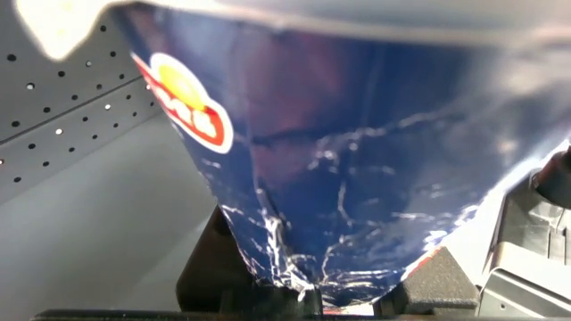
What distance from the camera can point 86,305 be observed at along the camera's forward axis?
0.21 metres

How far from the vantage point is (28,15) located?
22.0cm

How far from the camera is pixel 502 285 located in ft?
1.29

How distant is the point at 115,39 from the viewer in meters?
0.28

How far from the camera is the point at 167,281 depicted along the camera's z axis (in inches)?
9.08

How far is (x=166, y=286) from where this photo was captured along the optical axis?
0.23m
